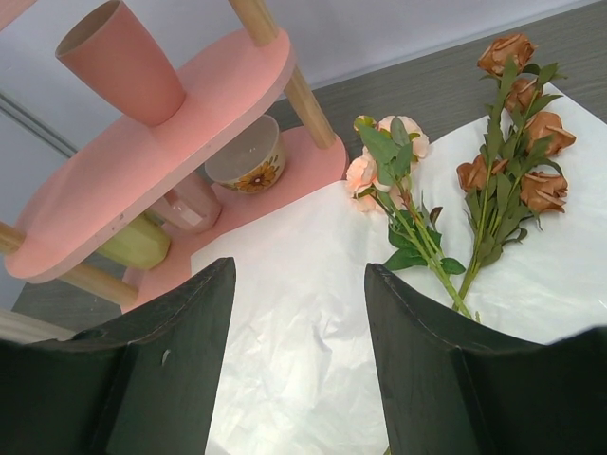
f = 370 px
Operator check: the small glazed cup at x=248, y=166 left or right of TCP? Left
